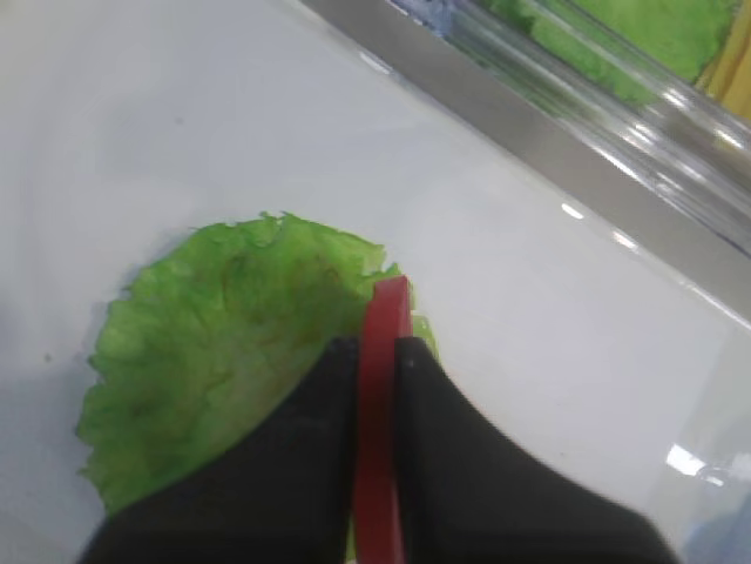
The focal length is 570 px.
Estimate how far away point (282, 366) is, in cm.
18.9
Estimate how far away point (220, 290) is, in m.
0.187
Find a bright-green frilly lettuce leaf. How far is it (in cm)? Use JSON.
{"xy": [228, 353], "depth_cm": 18.5}
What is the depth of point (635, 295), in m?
0.233
